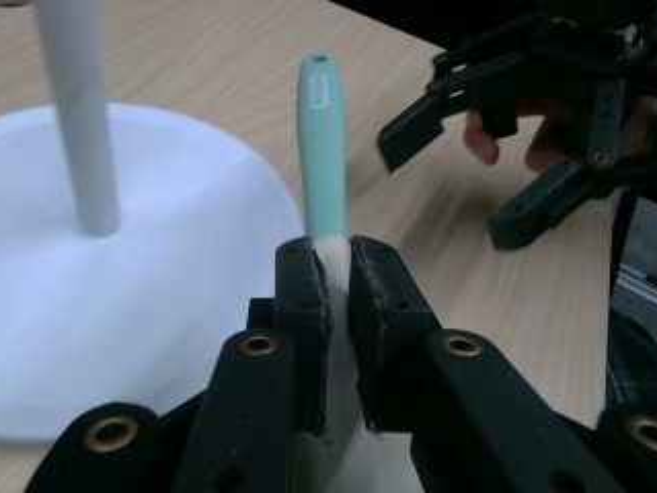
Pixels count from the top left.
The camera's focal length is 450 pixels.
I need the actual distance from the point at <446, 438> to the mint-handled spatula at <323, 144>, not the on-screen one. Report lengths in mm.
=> 92
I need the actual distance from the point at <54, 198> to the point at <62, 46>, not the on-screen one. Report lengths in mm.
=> 104
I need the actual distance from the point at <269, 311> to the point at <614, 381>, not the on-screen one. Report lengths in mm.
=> 355
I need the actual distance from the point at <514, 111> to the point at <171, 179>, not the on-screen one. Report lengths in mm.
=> 192
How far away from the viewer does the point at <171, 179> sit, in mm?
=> 250
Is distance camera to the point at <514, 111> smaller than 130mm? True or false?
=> false
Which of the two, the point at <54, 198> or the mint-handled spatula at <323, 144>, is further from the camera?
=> point at <54, 198>
